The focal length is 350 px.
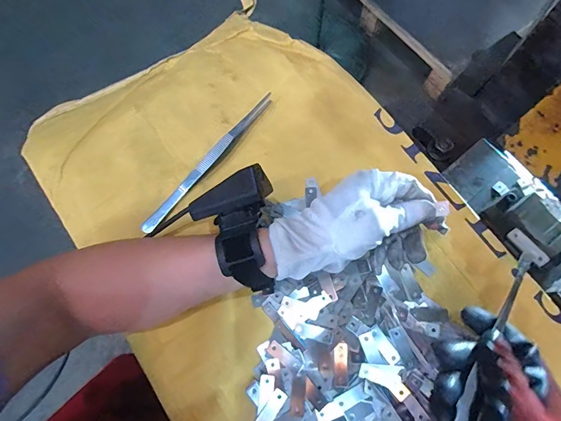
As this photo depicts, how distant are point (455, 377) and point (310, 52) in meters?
0.352

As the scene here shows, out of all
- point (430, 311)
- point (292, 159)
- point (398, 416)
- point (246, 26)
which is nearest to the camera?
point (398, 416)

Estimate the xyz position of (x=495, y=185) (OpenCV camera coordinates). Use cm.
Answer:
(23.4, -2.7, 37.3)

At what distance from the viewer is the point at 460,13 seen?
1110 millimetres

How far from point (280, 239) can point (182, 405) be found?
6.95 inches

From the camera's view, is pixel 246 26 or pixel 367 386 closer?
pixel 367 386

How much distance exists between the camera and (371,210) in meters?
0.256

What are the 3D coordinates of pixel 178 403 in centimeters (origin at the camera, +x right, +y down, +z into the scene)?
(-8.9, 16.9, 30.5)

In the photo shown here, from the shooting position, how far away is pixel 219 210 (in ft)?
0.963

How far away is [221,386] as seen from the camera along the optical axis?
300 mm

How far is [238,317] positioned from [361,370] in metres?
0.119

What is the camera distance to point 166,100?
0.377m

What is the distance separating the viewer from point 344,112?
0.385 metres

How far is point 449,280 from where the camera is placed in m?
0.339

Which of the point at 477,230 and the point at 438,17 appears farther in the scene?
the point at 438,17

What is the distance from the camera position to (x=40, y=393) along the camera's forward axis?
461 millimetres

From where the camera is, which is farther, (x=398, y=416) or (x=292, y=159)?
(x=292, y=159)

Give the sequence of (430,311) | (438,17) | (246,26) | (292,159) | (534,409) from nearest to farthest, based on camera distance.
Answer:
(534,409) < (430,311) < (292,159) < (246,26) < (438,17)

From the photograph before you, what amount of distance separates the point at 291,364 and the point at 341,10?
1201 mm

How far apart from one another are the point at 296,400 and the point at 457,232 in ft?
0.733

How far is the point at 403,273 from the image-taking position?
33.7 cm

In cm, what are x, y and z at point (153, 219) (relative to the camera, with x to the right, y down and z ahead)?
(-12.5, 0.9, 34.6)

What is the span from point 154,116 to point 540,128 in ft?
1.104
